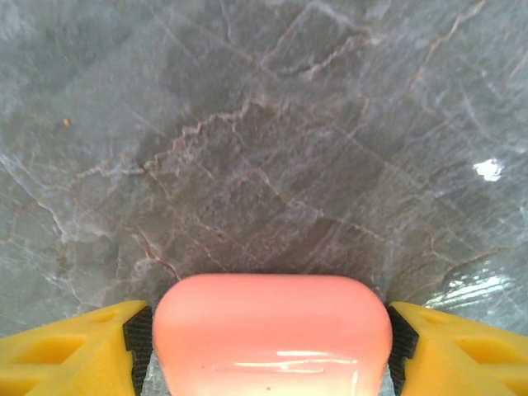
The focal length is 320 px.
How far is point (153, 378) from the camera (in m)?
0.113
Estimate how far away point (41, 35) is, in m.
0.064
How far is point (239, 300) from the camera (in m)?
0.077
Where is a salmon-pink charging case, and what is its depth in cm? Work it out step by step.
Pixel: (235, 334)
Edge pixels: (153, 335), (390, 335)
Size in pixels = 390 - 153 = 237 px
Physical size ≈ 5.8 cm
Distance = focal length × physical size / size in pixels = 320 × 5.8 / 237 = 7.8 cm
